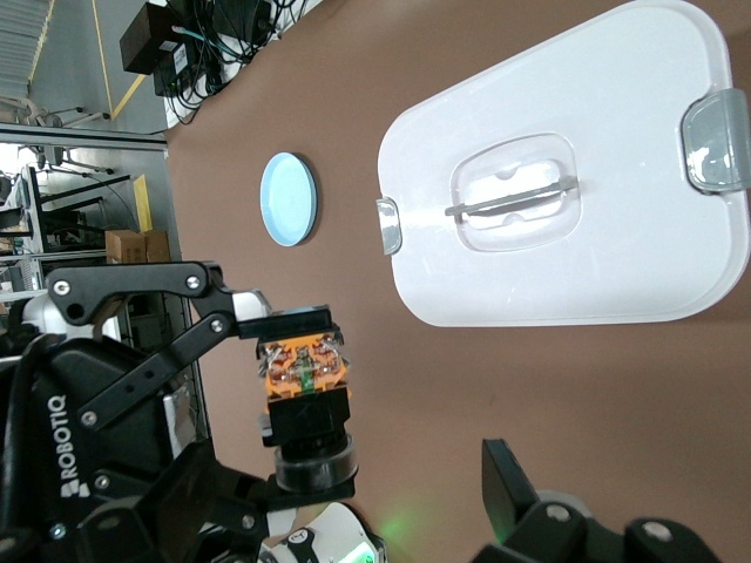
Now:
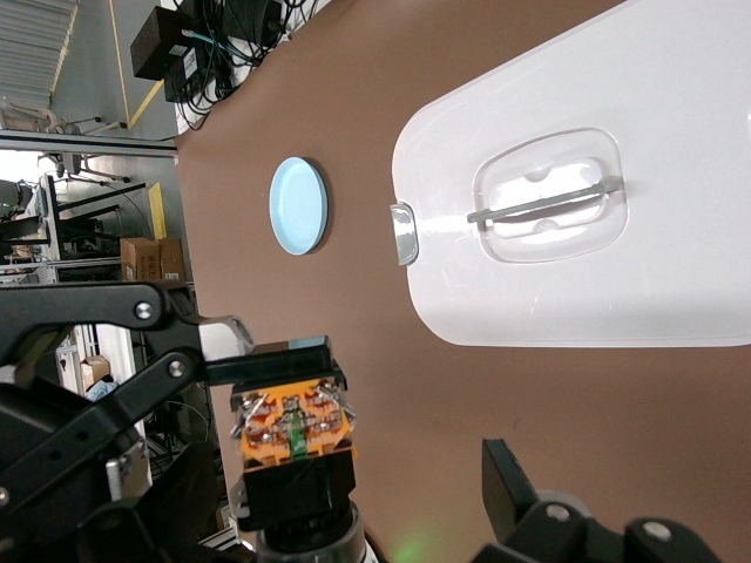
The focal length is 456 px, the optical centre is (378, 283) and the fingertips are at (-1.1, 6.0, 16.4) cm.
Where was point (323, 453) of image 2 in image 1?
[326, 389]
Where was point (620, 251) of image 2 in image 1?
[575, 241]
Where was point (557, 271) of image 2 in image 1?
[523, 259]
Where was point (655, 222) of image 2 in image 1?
[603, 216]
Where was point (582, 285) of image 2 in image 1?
[544, 271]
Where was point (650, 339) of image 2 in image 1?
[601, 316]
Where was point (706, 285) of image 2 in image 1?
[645, 269]
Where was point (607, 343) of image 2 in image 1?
[565, 320]
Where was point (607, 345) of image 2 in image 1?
[565, 322]
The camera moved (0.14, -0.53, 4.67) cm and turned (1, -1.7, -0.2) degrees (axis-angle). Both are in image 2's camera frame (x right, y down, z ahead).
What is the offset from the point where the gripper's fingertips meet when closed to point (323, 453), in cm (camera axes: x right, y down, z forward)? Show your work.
In image 1: (326, 389)
Lens distortion: small
Corrected for the turn = (326, 389) rotated by (-1, 1.7, 0.2) degrees = (339, 397)
Parallax in y = 397 - 453 = -56 px
Pixels from centre = 397 - 283 = 114 px
Depth = (focal length * move down - pixels from centre * move ahead) / parallax = (456 * (-0.53) - 114 * 4.67) / (-56) = (-241.68 - 532.38) / (-56) = -774.06 / (-56) = 13.8 cm
Right of the camera = (x - centre x) * depth / focal length = (323 - 378) * 13.8 / 456 = -1.7 cm
Down from the camera = (y - centre y) * depth / focal length = (453 - 283) * 13.8 / 456 = 5.1 cm
From the fingertips = (right, down, depth) - fingertips = (-1.7, 5.1, 13.8) - (-1.1, 6.0, 16.4) = (-0.6, -0.9, -2.6) cm
Is that point where the fingertips would close? maybe
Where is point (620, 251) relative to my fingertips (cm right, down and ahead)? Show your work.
In image 1: (575, 241)
Lens distortion: small
Corrected for the turn = (575, 241) rotated by (-1, 1.7, 0.2) degrees = (591, 249)
Parallax in x = 591 - 620 = -29 px
Pixels from centre = 591 - 378 = 213 px
Depth = (focal length * move right - pixels from centre * move ahead) / parallax = (456 * 0.14 - 213 * 4.67) / (-29) = (63.84 - 994.71) / (-29) = -930.87 / (-29) = 32.1 cm
Right of the camera ≈ 17.2 cm
Down from the camera ≈ -2.3 cm
From the fingertips = (right, down, depth) - fingertips = (17.2, -2.3, 32.1) - (-1.1, 6.0, 16.4) = (18.3, -8.3, 15.7) cm
Is that point where the fingertips would close? no
